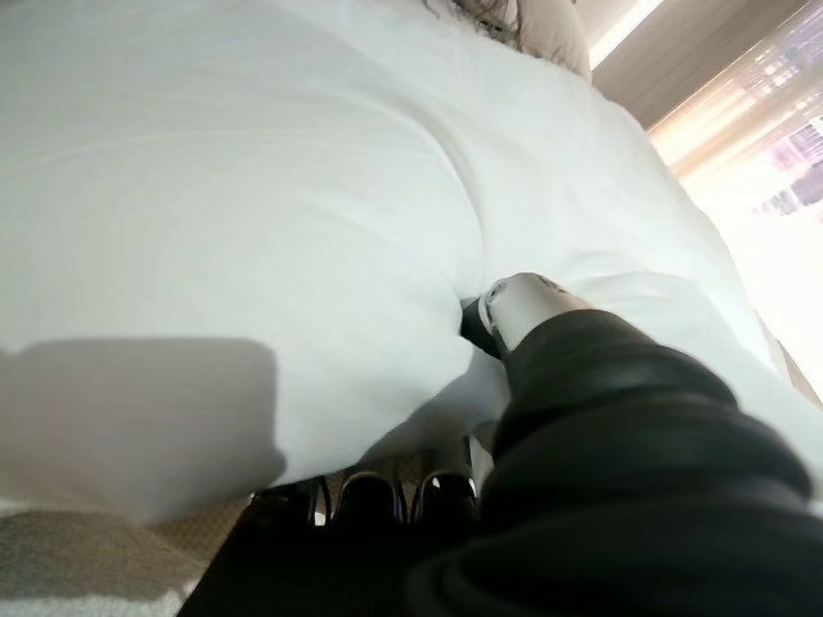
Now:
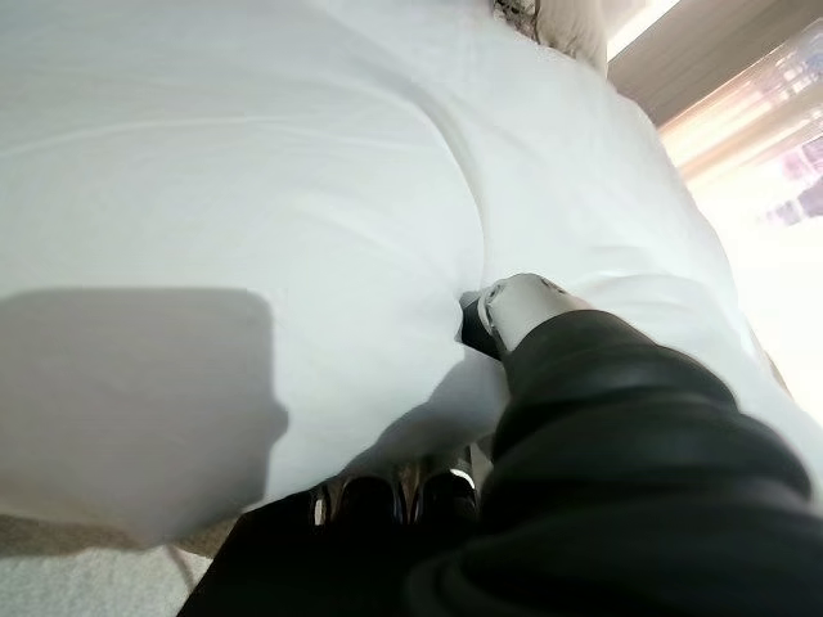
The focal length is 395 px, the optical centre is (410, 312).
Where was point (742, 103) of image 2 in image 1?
[727, 100]
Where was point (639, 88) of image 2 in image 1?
[624, 93]
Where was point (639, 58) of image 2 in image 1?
[621, 65]
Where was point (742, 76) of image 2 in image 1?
[724, 74]
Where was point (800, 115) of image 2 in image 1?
[784, 107]
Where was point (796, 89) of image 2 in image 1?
[778, 83]
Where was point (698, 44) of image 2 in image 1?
[678, 47]
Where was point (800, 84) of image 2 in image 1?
[781, 77]
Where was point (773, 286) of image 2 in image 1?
[776, 275]
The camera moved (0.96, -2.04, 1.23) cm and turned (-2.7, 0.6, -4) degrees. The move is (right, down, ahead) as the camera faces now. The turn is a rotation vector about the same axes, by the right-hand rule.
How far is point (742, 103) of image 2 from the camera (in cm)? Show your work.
In image 1: (727, 100)
Lens distortion: small
With the camera's turn undone = (727, 100) rotated by (2.7, -0.6, 4) degrees = (743, 101)
Disparity in y = 101 − 103 = -2 px, too small to triangulate
Depth by eye ≈ 227.7 cm
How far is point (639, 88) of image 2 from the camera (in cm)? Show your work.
In image 1: (624, 93)
Lens distortion: small
With the camera's turn undone = (624, 93) rotated by (2.7, -0.6, 4) degrees = (640, 85)
Disparity in y = 85 − 88 = -3 px, too small to triangulate
Depth by eye ≈ 248.4 cm
